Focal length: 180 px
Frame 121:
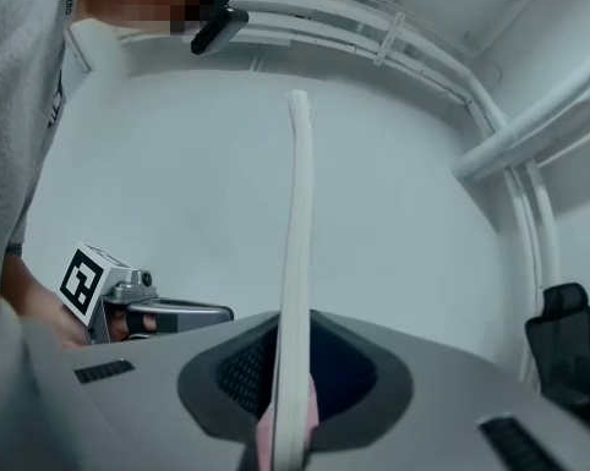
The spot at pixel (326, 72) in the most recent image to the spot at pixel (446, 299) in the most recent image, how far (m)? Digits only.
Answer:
1.682
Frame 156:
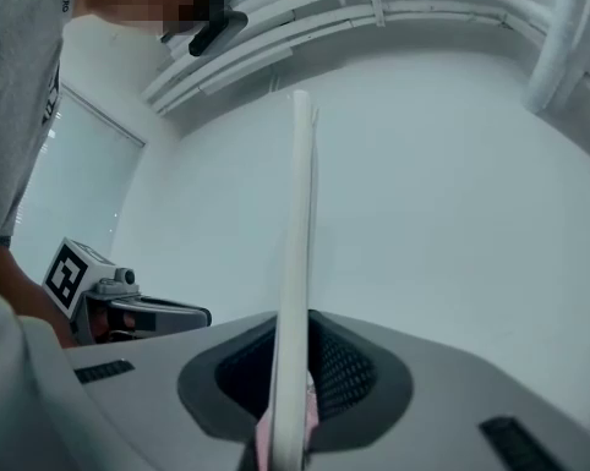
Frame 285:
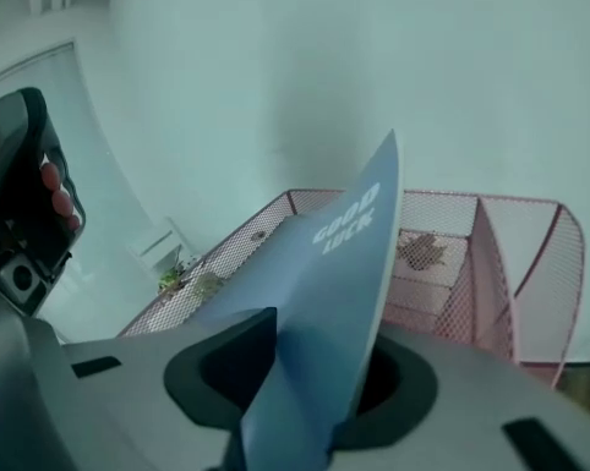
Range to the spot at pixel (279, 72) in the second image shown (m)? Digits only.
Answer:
1.124
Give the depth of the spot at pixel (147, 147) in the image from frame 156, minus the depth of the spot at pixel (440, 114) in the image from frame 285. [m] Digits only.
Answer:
0.930
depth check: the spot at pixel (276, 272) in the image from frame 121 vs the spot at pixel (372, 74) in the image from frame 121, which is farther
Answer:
spot at pixel (372, 74) in the image from frame 121
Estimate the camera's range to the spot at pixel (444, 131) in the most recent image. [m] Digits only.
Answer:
0.270
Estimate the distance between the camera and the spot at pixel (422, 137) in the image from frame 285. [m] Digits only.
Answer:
0.302
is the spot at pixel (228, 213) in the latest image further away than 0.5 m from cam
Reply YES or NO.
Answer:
YES
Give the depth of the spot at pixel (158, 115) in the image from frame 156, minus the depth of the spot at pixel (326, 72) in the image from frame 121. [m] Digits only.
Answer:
0.184
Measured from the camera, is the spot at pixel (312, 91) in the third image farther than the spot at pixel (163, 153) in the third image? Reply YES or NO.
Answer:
NO
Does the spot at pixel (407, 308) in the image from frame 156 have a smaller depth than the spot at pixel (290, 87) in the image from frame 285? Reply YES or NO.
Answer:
NO
